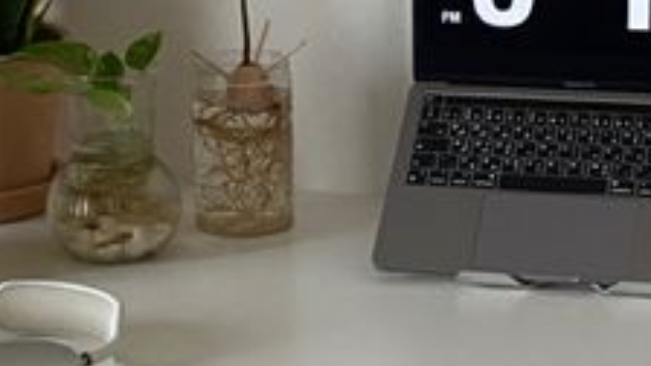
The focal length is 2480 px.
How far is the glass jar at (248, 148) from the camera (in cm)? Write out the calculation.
Opposite edges: (240, 63), (244, 239)
Physical size ≈ 14.6 cm
Size in the image = sqrt((244 - 240)^2 + (239 - 63)^2) = 176 px
Distance = focal length * physical size / size in the image = 2480 * 14.6 / 176 = 205.7 cm
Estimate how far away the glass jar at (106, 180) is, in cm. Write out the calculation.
Opposite edges: (134, 77), (133, 264)
Physical size ≈ 14.9 cm
Size in the image = sqrt((134 - 133)^2 + (264 - 77)^2) = 187 px
Distance = focal length * physical size / size in the image = 2480 * 14.9 / 187 = 197.6 cm
